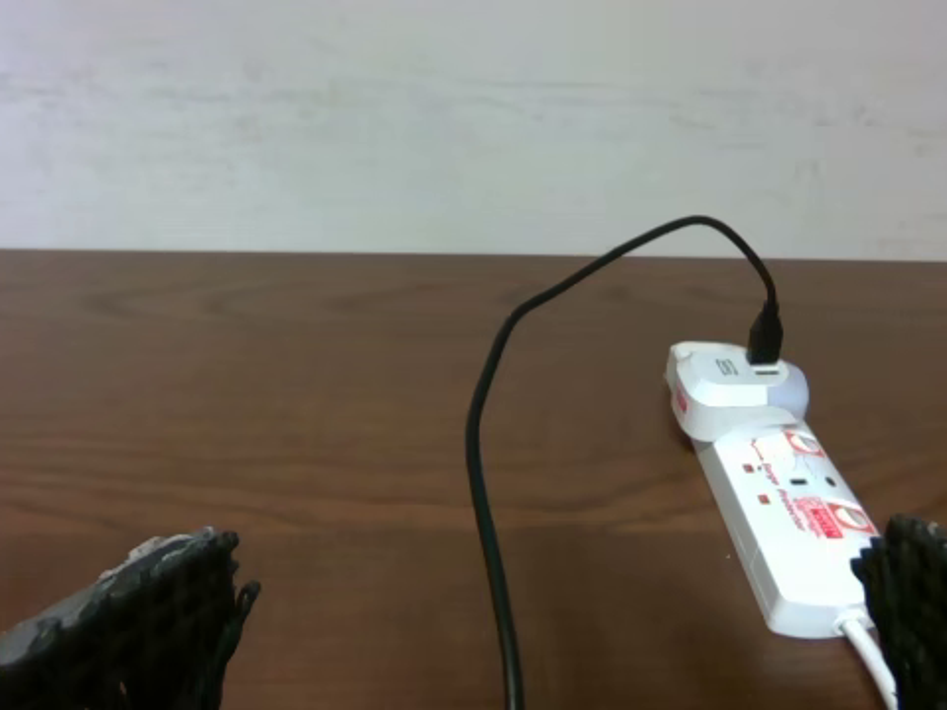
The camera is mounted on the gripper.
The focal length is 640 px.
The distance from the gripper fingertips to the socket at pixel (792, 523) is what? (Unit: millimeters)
239
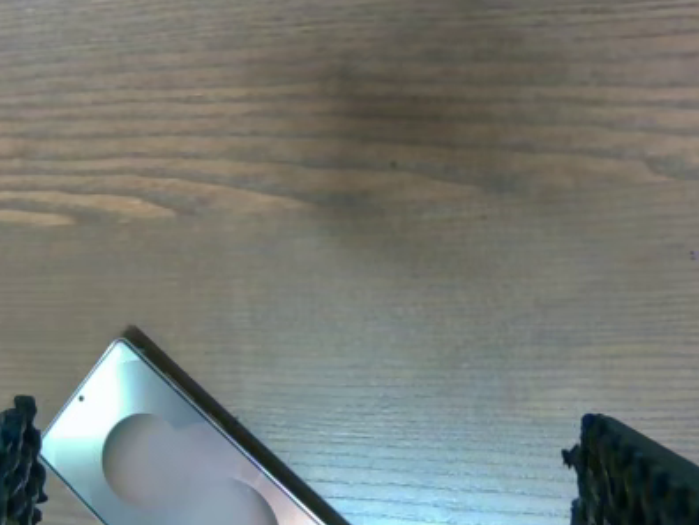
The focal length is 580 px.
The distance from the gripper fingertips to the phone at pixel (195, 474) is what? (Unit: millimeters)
210
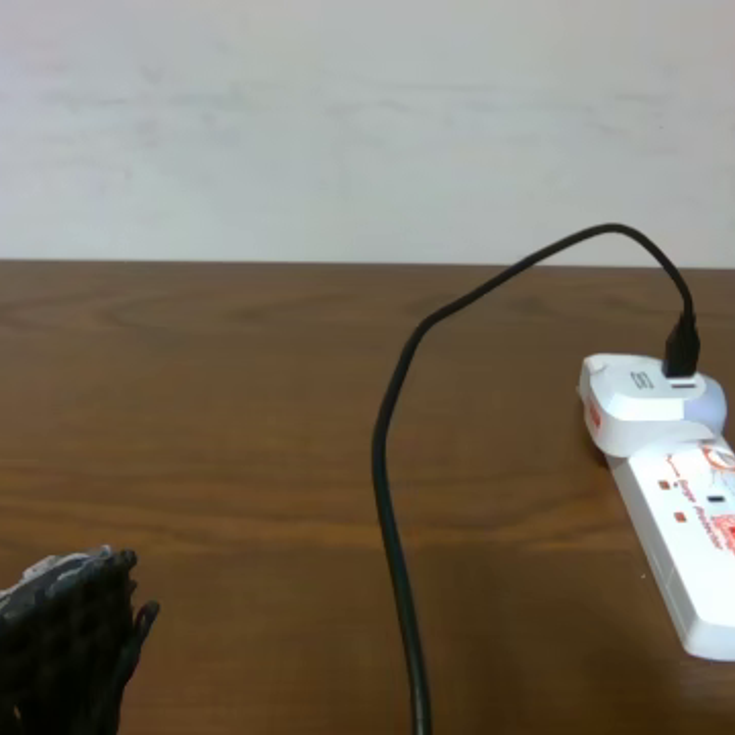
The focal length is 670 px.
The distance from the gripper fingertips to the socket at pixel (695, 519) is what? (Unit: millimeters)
248
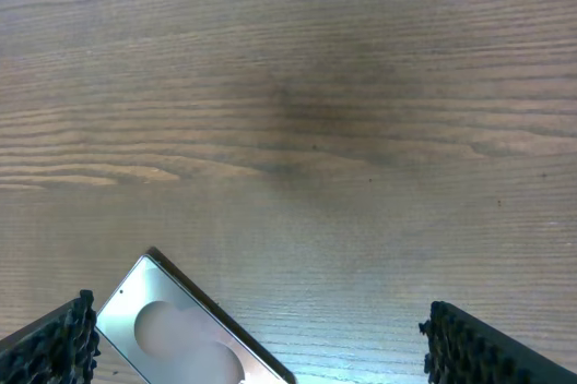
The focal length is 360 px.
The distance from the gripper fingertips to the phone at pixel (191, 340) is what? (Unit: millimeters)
211
